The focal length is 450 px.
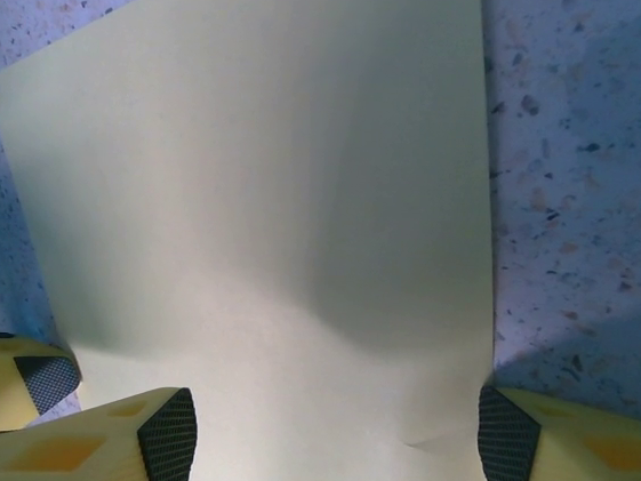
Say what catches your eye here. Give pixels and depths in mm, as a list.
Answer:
- small pucker (431, 439): 101 mm

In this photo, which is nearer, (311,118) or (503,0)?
(503,0)

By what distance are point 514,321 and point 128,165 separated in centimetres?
11.6

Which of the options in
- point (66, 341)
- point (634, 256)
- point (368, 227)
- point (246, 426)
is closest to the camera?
point (634, 256)

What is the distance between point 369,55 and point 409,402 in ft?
0.25

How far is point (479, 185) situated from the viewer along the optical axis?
81mm

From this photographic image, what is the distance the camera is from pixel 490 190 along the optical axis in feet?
0.26

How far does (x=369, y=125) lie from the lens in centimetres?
9.0

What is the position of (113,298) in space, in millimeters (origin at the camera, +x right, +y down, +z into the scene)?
(-75, 21, 163)

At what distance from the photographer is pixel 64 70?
0.472 feet

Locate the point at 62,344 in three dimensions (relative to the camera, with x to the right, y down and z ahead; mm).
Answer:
(-114, 46, 199)

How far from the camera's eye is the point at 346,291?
0.340 ft

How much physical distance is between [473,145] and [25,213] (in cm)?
18.3

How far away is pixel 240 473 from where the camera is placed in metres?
0.15

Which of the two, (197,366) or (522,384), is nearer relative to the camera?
(522,384)

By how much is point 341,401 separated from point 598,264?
69 mm

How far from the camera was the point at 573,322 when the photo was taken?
0.08 meters

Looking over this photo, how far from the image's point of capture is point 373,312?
0.10m
